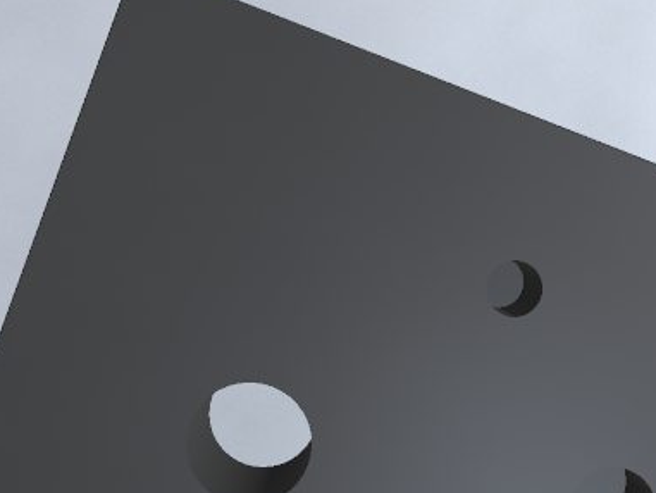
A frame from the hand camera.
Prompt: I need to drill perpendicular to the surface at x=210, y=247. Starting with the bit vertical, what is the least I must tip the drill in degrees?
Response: ~0 degrees

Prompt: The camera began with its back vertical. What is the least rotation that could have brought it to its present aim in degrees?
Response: ~88 degrees

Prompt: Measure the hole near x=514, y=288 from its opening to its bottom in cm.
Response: ~2.2 cm

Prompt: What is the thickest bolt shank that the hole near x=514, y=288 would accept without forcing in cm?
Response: ~1.3 cm

